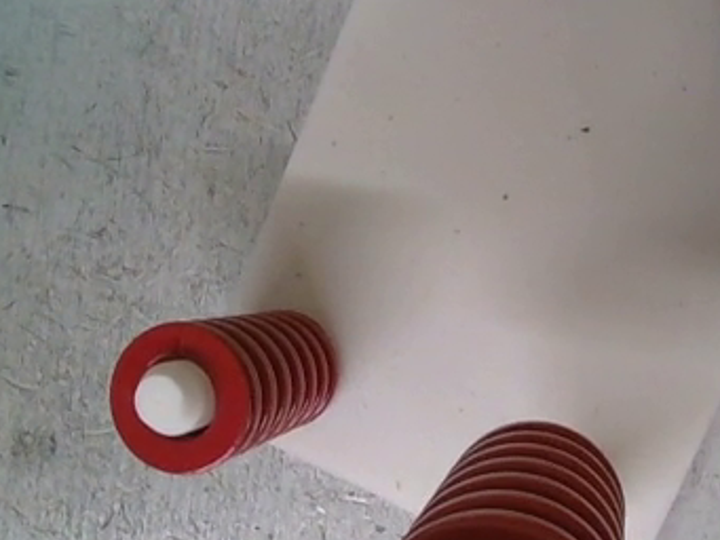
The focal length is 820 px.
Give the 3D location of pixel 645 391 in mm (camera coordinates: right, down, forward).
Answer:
(67, 28, 185)

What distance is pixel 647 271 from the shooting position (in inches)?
7.30

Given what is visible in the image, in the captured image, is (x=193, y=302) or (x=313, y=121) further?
(x=193, y=302)

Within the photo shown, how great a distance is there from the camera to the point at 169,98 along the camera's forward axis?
0.774ft

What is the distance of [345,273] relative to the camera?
0.21 meters

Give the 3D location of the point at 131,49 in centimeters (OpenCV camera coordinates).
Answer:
(-6.1, -6.0, 23.9)

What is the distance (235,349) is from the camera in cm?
16.1

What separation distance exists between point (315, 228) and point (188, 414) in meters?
0.07

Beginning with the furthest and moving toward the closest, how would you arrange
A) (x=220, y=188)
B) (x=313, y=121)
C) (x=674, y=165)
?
(x=220, y=188) → (x=313, y=121) → (x=674, y=165)

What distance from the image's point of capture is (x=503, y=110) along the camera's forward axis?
0.20 m

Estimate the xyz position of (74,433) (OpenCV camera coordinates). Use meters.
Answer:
(-0.081, 0.047, 0.244)

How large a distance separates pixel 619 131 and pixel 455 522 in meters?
0.12

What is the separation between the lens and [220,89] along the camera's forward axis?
0.23 meters

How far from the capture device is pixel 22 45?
0.25m

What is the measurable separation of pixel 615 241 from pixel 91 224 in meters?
0.14

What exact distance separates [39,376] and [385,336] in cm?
10.8

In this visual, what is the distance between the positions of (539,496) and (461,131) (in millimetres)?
117

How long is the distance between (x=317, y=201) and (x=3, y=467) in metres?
0.13

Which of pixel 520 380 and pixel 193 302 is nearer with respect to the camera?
pixel 520 380

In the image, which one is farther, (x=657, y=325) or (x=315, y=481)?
(x=315, y=481)

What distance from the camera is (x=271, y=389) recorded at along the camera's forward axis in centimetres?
16.6

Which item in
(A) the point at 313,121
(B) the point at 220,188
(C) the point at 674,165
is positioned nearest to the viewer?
(C) the point at 674,165

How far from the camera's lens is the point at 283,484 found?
226 mm
